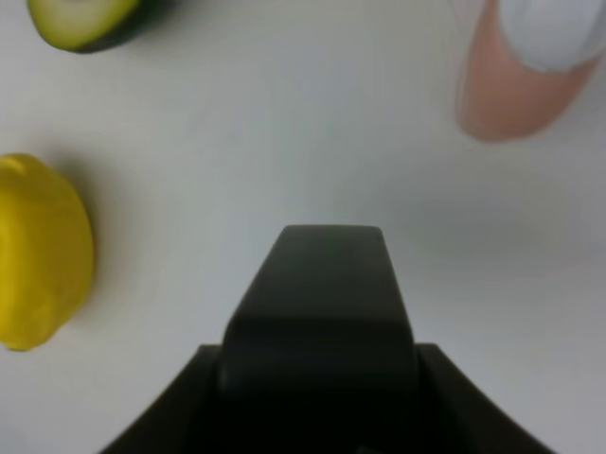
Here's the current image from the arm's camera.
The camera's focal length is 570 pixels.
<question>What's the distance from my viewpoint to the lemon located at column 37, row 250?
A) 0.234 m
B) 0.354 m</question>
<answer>A) 0.234 m</answer>
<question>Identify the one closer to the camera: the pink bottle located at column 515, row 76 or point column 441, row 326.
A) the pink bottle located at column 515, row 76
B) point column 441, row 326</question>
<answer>A) the pink bottle located at column 515, row 76</answer>
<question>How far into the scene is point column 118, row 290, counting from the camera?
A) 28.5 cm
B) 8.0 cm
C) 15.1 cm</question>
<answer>A) 28.5 cm</answer>
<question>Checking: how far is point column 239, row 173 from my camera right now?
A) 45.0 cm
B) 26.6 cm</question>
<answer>B) 26.6 cm</answer>
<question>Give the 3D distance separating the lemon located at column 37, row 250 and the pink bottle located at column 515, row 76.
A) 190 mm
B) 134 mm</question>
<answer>A) 190 mm</answer>
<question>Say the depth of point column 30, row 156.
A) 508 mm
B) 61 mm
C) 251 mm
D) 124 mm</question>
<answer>C) 251 mm</answer>
